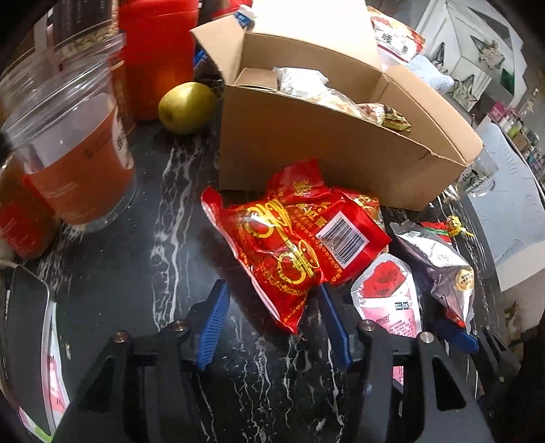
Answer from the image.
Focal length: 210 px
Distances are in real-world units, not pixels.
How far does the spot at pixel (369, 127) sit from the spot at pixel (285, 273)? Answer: 3.8 inches
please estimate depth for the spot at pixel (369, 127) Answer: 4.1 inches
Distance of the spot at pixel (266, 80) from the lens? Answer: 7.7 inches
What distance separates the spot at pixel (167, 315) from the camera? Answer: 4.3 inches
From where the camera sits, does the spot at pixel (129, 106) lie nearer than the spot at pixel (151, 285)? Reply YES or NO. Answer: NO
